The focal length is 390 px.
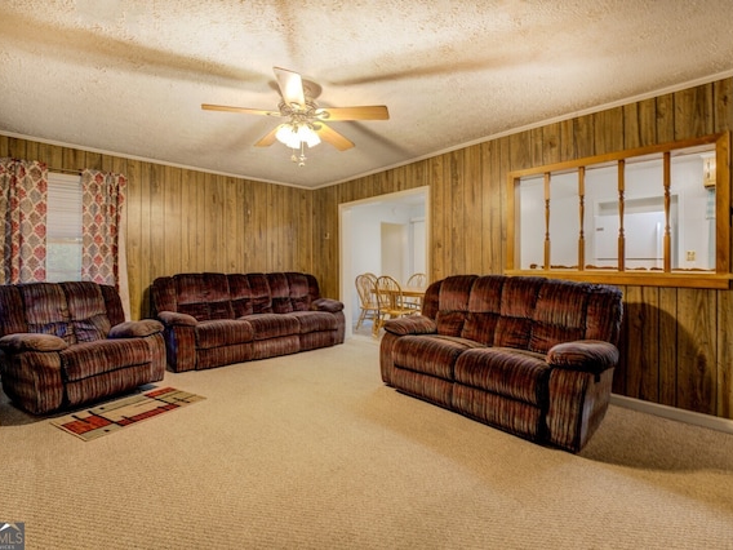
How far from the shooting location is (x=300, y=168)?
201 inches

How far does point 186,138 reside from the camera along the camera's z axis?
12.7 feet

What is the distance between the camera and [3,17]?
6.49 feet

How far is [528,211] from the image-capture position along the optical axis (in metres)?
6.10

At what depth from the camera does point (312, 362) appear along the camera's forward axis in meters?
4.37

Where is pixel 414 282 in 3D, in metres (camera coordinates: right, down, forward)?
(1.02, 0.15, 8.25)

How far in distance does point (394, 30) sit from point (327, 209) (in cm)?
410

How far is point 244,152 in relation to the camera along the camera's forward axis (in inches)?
173

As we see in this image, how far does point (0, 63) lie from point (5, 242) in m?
1.98

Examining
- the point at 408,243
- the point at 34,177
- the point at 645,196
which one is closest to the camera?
the point at 34,177

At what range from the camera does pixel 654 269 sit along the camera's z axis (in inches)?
127

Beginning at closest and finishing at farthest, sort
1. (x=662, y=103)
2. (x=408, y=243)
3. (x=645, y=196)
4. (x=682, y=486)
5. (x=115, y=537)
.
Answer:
(x=115, y=537)
(x=682, y=486)
(x=662, y=103)
(x=645, y=196)
(x=408, y=243)

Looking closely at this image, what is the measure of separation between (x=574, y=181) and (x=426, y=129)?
145 inches

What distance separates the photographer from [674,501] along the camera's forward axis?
1.85m

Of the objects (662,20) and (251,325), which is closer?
(662,20)

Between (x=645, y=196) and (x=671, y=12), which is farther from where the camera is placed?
(x=645, y=196)

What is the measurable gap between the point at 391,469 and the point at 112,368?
92.2 inches

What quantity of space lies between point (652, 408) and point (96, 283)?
16.6 ft

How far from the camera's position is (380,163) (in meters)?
4.94

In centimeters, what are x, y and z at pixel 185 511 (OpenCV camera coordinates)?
(-80, 104, 168)

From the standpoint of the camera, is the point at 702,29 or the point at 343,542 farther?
the point at 702,29

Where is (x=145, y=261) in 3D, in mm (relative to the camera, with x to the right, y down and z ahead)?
(-2695, -167, 4614)

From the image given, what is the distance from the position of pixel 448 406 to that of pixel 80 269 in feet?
13.4
